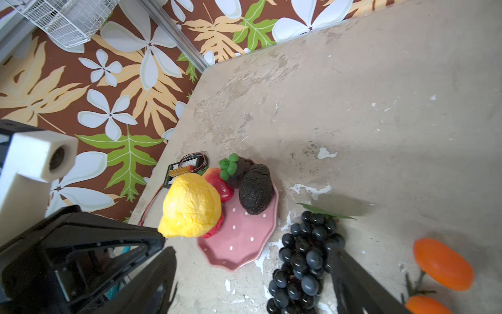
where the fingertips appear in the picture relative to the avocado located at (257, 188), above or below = below
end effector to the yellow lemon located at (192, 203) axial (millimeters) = 53
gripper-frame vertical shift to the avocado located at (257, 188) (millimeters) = down 79
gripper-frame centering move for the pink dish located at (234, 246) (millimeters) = left 30 and down 192
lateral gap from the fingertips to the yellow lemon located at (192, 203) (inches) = left 1.9
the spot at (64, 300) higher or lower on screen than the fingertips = lower
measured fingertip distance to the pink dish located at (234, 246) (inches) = 9.8
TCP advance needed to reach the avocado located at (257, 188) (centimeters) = 16.8
